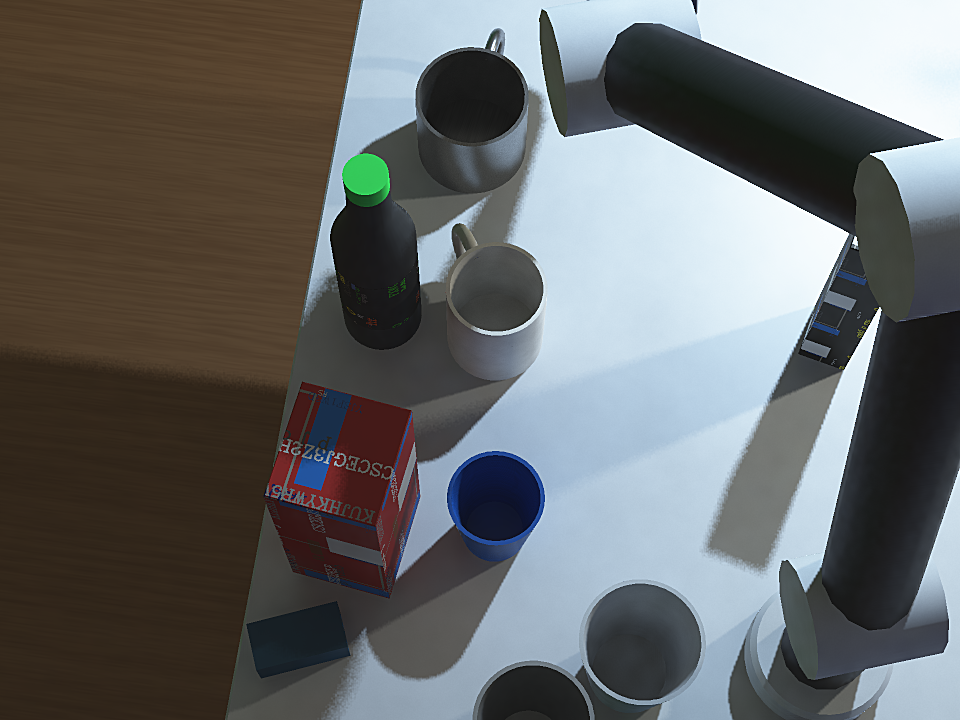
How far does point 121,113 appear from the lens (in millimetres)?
2396

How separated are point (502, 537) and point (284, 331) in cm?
108.0

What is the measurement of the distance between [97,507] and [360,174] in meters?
1.203

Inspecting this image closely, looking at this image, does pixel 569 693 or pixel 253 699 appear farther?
pixel 253 699

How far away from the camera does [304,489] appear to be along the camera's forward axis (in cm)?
106.5

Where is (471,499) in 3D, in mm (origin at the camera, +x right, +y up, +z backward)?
(-6, -101, -1236)

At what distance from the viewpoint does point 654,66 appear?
0.942 metres

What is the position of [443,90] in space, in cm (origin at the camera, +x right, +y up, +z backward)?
(-2.9, 21.4, -135.3)

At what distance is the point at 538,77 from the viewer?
1392 millimetres

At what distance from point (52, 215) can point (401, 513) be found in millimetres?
1318

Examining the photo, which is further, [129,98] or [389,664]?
[129,98]

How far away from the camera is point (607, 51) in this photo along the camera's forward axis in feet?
3.214

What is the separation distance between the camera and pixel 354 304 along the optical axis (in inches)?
48.59

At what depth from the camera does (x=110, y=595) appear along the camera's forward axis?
2.146 meters

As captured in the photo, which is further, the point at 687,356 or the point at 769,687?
the point at 687,356

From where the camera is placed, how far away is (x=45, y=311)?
2.286 metres

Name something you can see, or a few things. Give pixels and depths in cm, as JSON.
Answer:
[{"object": "cup", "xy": [641, 645], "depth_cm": 121.9}]

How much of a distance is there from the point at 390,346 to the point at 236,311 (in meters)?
1.022
